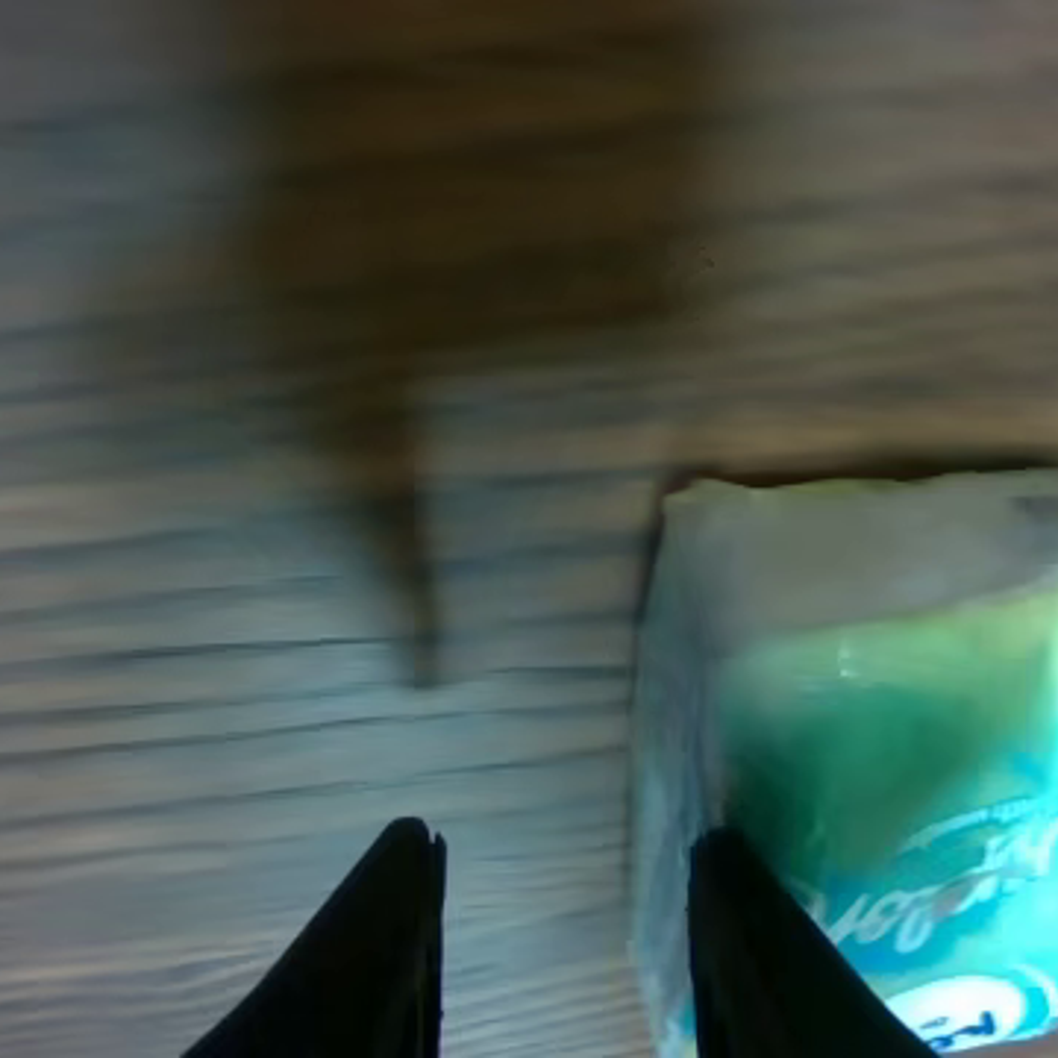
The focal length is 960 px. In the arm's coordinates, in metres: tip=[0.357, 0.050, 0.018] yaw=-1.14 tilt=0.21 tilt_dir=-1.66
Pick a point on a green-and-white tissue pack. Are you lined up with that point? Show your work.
Green-and-white tissue pack: pixel (933, 645)
Where the gripper would land: (558, 716)
Gap right in the picture ≈ 0.030 m
Gap up in the picture ≈ 0.027 m
Picture right, in the arm's axes = (cos(yaw), sin(yaw)) = (cos(-1.14), sin(-1.14)) = (0.418, -0.909)
Picture up, in the arm's axes = (-sin(yaw), cos(yaw)) = (0.909, 0.418)
Move = gap right * picture right + gap up * picture up = 0.030 * (0.418, -0.909) + 0.027 * (0.909, 0.418) = (0.037, -0.016) m
New position = tip + move = (0.357, 0.050) + (0.037, -0.016) = (0.394, 0.034) m
Distance to move = sqrt(0.037^2 + (-0.016)^2) = 0.040 m
Lined up (within 0.02 m)? 0.040 >= 0.02, so no
